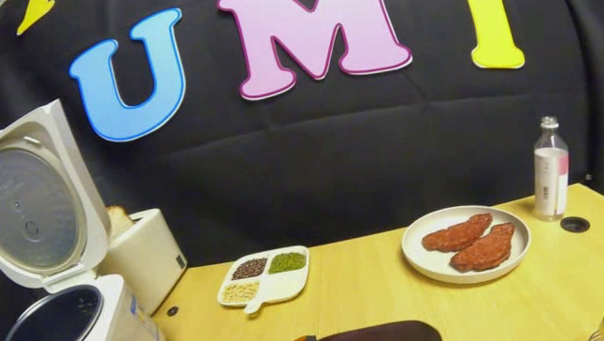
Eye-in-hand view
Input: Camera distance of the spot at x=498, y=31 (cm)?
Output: 53.7
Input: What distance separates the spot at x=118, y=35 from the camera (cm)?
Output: 54.7
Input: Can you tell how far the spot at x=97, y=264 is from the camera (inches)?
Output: 13.8
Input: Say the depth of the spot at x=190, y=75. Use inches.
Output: 23.0
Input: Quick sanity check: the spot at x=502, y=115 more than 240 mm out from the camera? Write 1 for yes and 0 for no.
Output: 1
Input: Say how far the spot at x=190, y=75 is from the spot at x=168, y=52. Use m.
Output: 0.086
